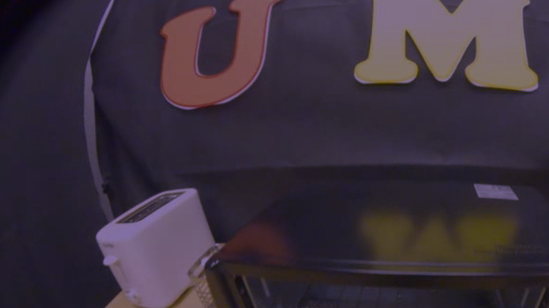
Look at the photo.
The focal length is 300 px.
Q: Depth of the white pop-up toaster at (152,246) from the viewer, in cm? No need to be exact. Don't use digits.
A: forty-four centimetres
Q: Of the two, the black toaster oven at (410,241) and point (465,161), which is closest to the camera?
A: the black toaster oven at (410,241)
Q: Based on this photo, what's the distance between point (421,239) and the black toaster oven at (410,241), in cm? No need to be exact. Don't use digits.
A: one centimetre
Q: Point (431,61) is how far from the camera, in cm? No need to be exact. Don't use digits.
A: forty-eight centimetres
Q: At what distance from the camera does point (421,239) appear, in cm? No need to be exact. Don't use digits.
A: twenty centimetres
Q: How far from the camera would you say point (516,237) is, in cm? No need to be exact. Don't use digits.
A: seventeen centimetres
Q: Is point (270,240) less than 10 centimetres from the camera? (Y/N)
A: N
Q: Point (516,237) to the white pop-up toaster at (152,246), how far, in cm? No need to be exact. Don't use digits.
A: forty-eight centimetres
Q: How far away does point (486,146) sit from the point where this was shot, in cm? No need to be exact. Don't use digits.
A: forty-four centimetres
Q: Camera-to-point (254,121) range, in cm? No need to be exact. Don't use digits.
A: sixty-one centimetres
